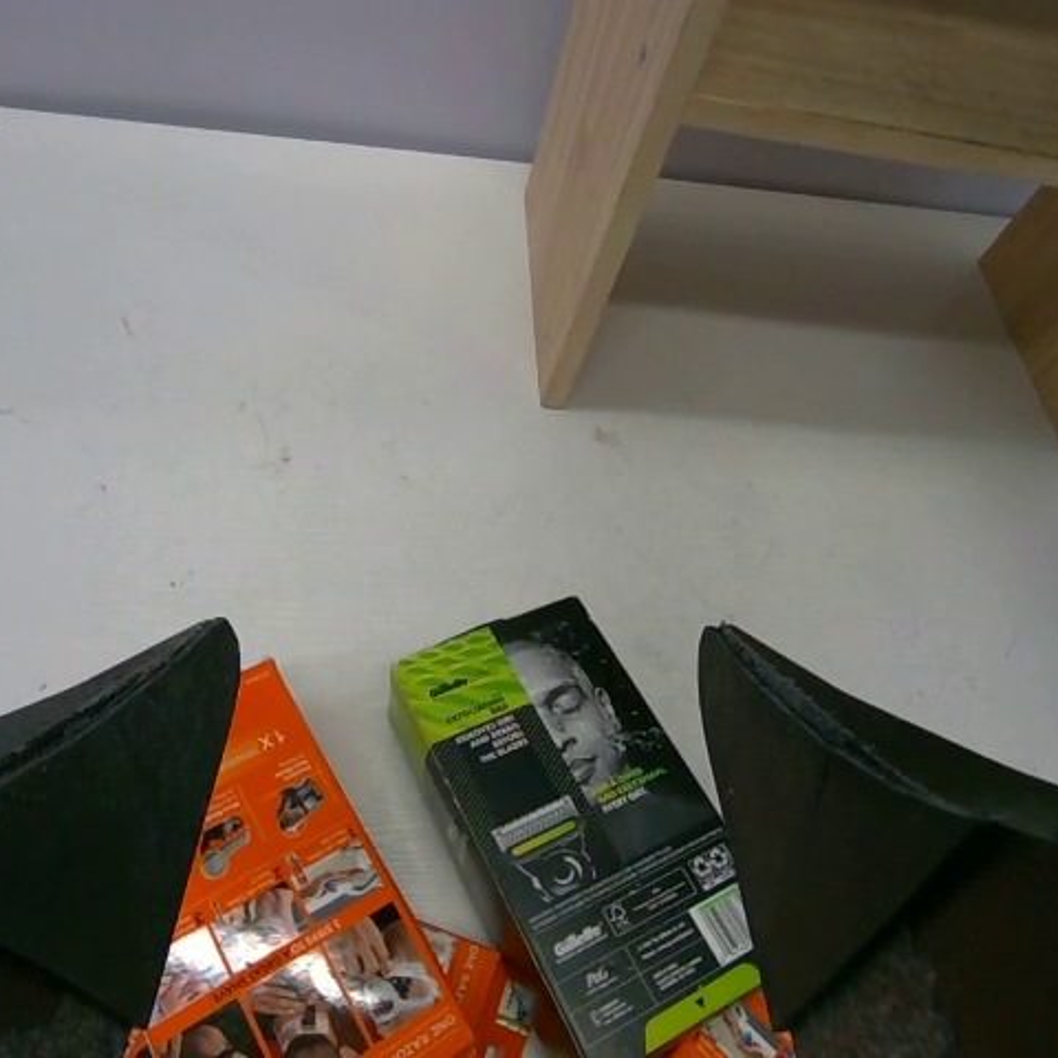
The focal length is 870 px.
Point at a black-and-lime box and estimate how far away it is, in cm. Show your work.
Pixel: (560, 783)
Edges: (469, 633), (700, 1019)
Size in pixels = sqrt((700 - 469)**2 + (1019 - 633)**2) = 450 px
True size ~ 17.6 cm
Depth = focal length * true size / size in pixels = 870 * 17.6 / 450 = 34.0 cm
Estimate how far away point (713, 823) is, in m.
0.351
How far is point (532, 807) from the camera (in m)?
0.347
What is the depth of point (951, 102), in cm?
40.0
